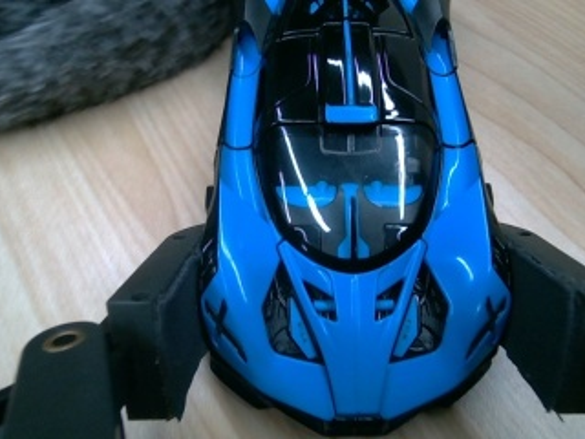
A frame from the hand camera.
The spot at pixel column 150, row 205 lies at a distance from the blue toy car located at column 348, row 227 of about 7.0 centimetres.
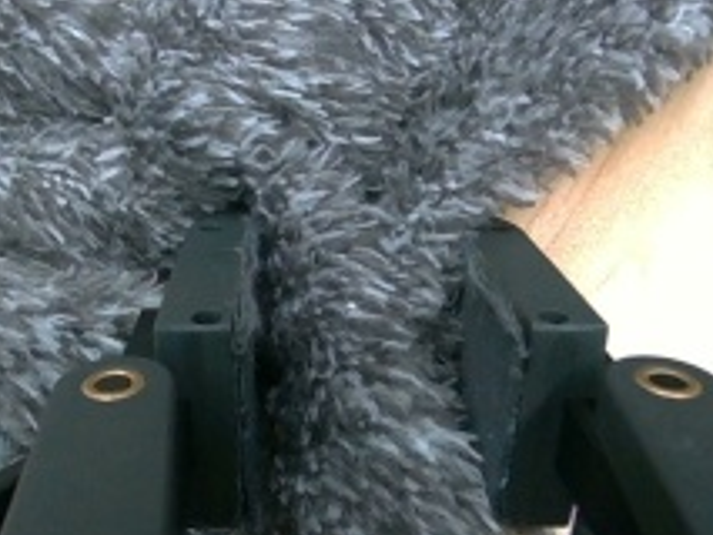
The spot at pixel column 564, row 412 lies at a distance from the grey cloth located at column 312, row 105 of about 6.0 centimetres.
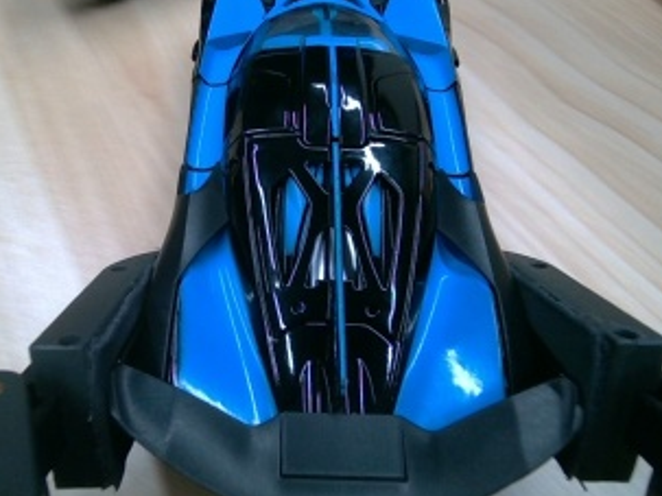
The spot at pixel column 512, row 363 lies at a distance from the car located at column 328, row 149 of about 4.4 centimetres.
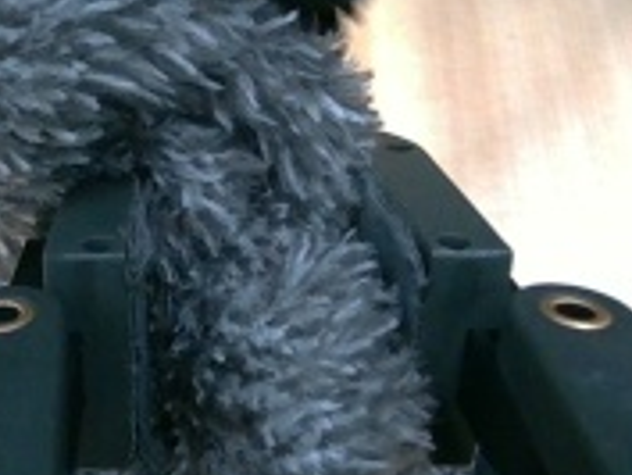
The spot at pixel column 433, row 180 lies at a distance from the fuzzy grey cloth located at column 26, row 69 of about 5.1 centimetres.
